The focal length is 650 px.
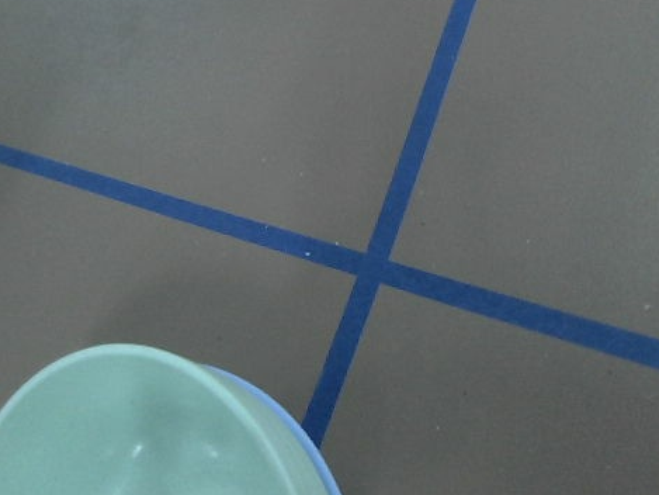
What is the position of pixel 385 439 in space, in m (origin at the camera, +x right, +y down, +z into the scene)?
(0.020, 0.071, 0.245)

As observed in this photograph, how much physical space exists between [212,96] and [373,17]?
0.087 meters

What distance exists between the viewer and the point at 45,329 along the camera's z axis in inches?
11.59

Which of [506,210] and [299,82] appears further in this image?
[299,82]

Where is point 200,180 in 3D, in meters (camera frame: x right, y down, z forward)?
(-0.061, -0.031, 0.301)

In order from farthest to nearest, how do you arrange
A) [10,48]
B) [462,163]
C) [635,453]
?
[10,48]
[462,163]
[635,453]

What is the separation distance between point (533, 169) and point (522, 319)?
0.202 feet

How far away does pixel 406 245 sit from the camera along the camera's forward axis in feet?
0.876

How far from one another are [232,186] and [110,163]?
0.229ft

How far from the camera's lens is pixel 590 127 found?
10.43 inches

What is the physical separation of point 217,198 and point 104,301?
0.227ft

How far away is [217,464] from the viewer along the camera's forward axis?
0.776ft

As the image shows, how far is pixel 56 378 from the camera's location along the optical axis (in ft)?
0.695

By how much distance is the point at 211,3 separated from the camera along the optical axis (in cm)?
33.6

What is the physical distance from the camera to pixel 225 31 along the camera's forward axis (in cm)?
32.7

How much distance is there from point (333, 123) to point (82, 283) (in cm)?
13.9

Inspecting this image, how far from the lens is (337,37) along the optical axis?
1.014 feet

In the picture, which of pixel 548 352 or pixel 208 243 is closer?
pixel 548 352

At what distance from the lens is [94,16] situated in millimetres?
355

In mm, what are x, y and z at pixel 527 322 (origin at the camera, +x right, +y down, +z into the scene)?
(73, 28, 246)

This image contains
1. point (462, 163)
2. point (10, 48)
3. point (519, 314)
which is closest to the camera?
point (519, 314)

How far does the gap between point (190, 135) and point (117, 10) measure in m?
0.102

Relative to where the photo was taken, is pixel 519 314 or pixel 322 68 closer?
pixel 519 314
